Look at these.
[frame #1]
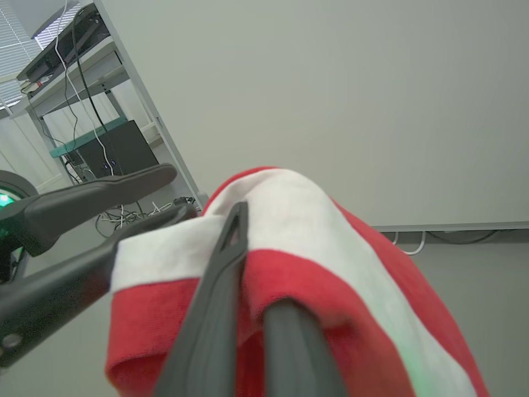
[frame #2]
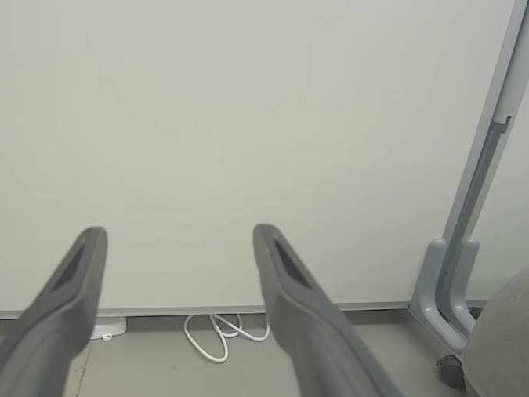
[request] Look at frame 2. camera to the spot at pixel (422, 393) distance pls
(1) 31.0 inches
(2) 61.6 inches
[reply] 1
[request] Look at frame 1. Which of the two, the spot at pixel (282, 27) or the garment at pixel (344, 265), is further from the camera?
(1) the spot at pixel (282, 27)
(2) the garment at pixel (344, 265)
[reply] 1
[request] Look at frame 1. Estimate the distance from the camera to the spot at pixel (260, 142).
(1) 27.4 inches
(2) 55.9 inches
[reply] 1
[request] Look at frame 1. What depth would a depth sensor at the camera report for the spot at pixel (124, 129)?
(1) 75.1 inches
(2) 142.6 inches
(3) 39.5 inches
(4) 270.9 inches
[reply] 1
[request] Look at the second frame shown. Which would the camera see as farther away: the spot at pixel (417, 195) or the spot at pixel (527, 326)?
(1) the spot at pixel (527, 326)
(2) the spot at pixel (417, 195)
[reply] 2
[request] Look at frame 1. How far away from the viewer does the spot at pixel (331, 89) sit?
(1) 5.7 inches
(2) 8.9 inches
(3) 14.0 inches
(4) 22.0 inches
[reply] 4
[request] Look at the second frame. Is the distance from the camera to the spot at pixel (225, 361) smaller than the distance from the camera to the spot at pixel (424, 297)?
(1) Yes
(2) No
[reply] 1
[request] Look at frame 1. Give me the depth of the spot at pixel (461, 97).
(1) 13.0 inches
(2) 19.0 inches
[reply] 2
